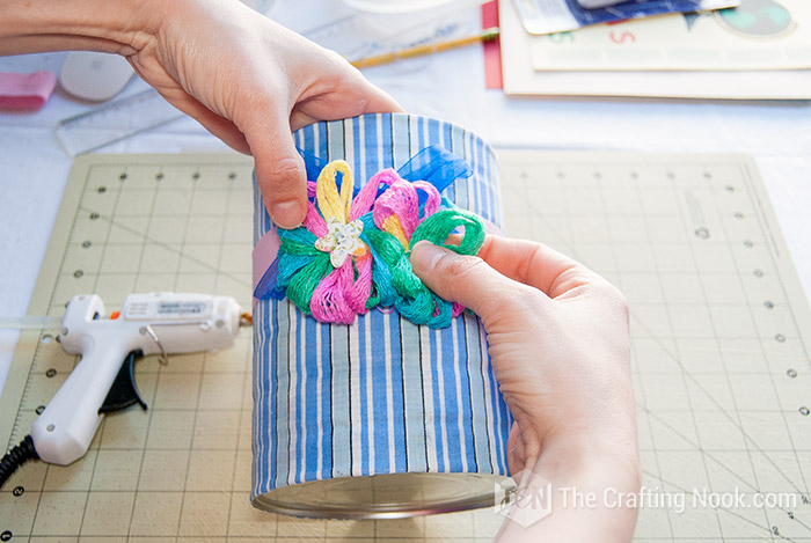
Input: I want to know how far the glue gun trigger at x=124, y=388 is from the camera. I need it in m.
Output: 0.506m.
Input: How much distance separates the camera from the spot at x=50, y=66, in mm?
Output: 633mm.
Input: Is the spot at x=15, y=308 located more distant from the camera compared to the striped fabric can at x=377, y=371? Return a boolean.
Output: True
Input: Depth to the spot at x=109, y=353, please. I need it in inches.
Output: 19.6in.
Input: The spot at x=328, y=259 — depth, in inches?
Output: 16.1in.
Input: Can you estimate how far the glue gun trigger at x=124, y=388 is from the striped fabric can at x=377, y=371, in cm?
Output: 17.6cm.
